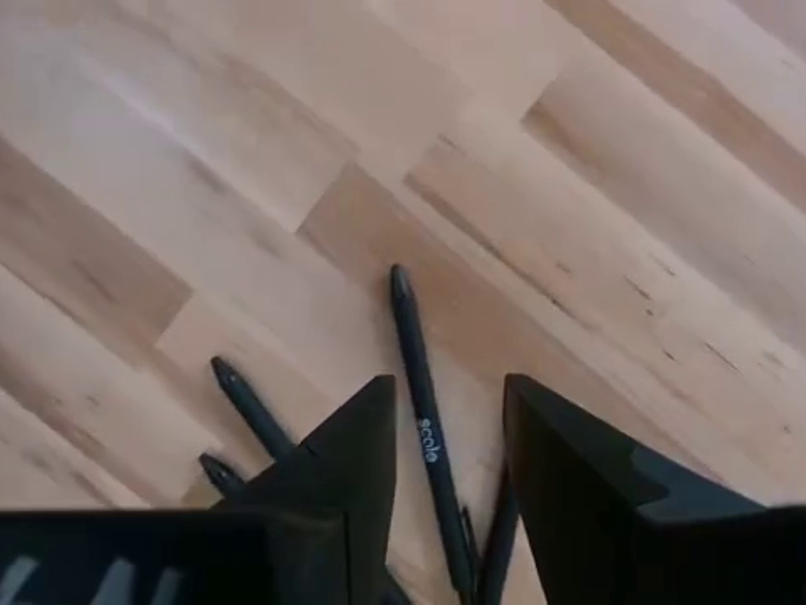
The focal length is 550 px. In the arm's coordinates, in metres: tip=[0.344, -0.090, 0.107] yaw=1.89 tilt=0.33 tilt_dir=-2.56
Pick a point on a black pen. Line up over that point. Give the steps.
Black pen: at (403, 301)
Spot straight below the gripper: (452, 334)
Error right in the picture ≈ -0.020 m
Error up in the picture ≈ 0.014 m
Picture right, in the arm's axes = (cos(yaw), sin(yaw)) = (cos(1.89), sin(1.89)) = (-0.314, 0.949)
Picture up, in the arm's axes = (-sin(yaw), cos(yaw)) = (-0.949, -0.314)
Move = error right · picture right + error up · picture up = -0.020 · (-0.314, 0.949) + 0.014 · (-0.949, -0.314) = (-0.007, -0.023) m
Target = tip + move = (0.344, -0.090) + (-0.007, -0.023) = (0.337, -0.113) m
Distance to move = √((-0.007)² + (-0.023)²) = 0.024 m
Already lined up (within 0.02 m)? 0.024 ≥ 0.02, so no
